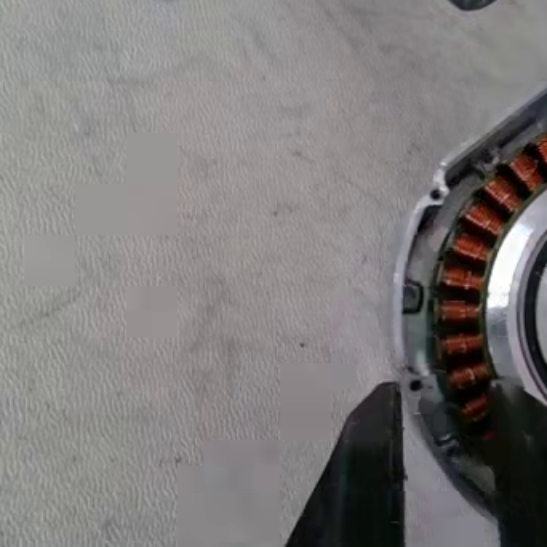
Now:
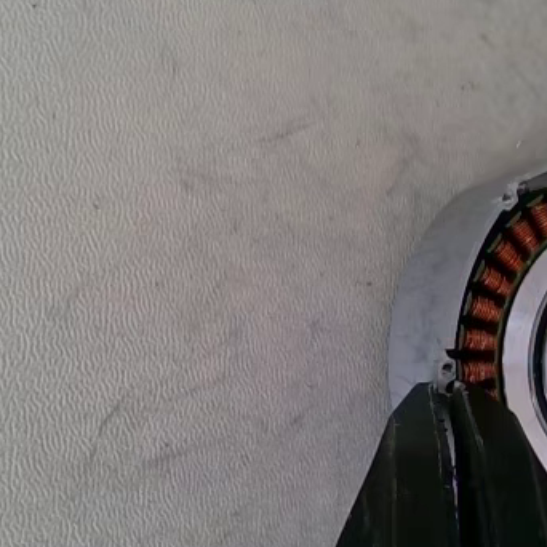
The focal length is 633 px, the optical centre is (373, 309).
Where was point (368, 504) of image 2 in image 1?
on the gripper
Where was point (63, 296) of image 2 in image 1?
out of view
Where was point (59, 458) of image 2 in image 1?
out of view
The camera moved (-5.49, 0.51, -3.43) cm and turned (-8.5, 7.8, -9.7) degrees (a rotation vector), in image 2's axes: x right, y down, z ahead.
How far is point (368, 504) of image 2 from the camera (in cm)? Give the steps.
Same point in image 1: it moves with the camera, so can't triangulate
Depth ≈ 7.1 cm
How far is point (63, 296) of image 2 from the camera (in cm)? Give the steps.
Same point in image 1: out of view, so can't triangulate
Depth ≈ 10.3 cm
